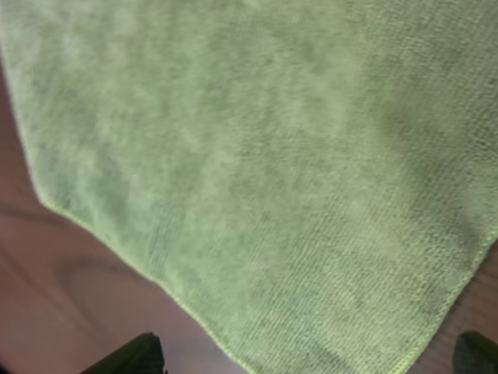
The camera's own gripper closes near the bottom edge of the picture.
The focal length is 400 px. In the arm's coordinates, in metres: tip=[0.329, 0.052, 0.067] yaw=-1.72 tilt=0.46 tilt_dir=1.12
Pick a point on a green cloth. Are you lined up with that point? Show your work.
Green cloth: at (299, 147)
Spot straight below the gripper: (385, 252)
Gap right in the image ≈ -0.039 m
Gap up in the image ≈ 0.041 m
Image right, in the arm's axes = (cos(yaw), sin(yaw)) = (cos(-1.72), sin(-1.72)) = (-0.149, -0.989)
Image up, in the arm's axes = (-sin(yaw), cos(yaw)) = (0.989, -0.149)
Move = gap right × image right + gap up × image up = -0.039 × (-0.149, -0.989) + 0.041 × (0.989, -0.149) = (0.046, 0.032) m
Goal = tip + move = (0.329, 0.052) + (0.046, 0.032) = (0.375, 0.084) m
Distance to move = √(0.046² + 0.032²) = 0.056 m
Lined up (within 0.02 m)? 0.056 ≥ 0.02, so no
